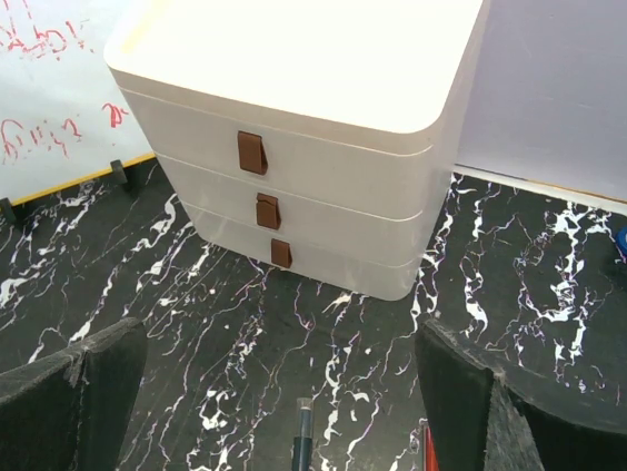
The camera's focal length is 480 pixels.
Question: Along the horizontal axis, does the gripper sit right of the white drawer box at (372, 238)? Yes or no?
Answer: No

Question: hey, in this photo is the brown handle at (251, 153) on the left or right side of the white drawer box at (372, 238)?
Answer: left

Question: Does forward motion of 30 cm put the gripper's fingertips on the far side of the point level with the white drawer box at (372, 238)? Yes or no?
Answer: Yes

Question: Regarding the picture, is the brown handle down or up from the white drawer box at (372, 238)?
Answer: up

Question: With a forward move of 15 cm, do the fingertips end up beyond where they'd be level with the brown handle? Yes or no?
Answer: No

